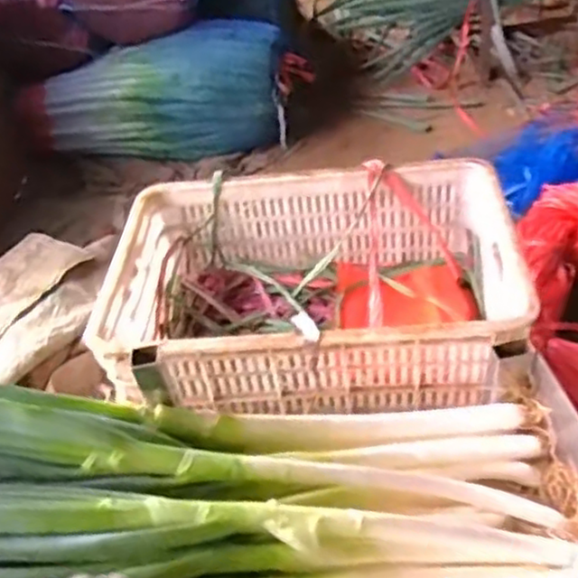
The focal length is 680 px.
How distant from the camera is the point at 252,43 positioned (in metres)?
1.464

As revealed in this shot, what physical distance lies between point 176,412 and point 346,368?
0.257m

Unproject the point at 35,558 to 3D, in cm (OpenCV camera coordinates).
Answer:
(-18.4, 19.6, 49.2)

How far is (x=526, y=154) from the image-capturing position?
147.3 centimetres

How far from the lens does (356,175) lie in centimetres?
98.2

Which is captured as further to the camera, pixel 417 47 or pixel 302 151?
pixel 417 47

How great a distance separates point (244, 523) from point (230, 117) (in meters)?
1.106

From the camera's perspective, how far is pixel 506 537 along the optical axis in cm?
53.7

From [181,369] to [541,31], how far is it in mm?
1584

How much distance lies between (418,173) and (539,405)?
43.4cm

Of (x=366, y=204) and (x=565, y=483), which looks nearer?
(x=565, y=483)

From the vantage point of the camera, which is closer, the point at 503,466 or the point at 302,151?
the point at 503,466

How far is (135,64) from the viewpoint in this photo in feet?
5.113

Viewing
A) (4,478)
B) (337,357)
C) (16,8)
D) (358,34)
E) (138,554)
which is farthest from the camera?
(358,34)

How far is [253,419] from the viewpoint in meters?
0.624

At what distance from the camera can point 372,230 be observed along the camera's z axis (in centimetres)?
102.5

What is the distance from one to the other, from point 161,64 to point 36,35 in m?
0.269

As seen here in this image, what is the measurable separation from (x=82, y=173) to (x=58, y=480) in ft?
3.761

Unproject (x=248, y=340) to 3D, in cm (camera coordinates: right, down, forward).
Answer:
(-4.6, 5.8, 77.8)

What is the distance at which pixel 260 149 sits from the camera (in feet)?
5.107

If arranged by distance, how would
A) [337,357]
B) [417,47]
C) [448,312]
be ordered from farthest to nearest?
[417,47]
[448,312]
[337,357]

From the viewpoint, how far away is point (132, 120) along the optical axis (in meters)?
1.520

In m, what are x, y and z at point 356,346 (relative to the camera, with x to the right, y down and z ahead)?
(0.076, 0.065, 0.765)
